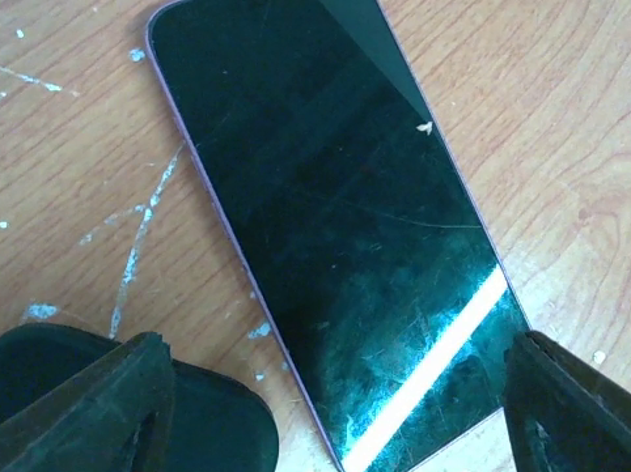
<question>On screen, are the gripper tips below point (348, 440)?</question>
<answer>No.</answer>
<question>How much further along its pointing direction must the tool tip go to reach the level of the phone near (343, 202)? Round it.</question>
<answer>Only counting the approach direction, the phone near (343, 202) is forward of the fingertip plane by 6 cm.</answer>
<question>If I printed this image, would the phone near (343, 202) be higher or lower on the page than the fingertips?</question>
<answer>The phone near (343, 202) is higher in the image.</answer>
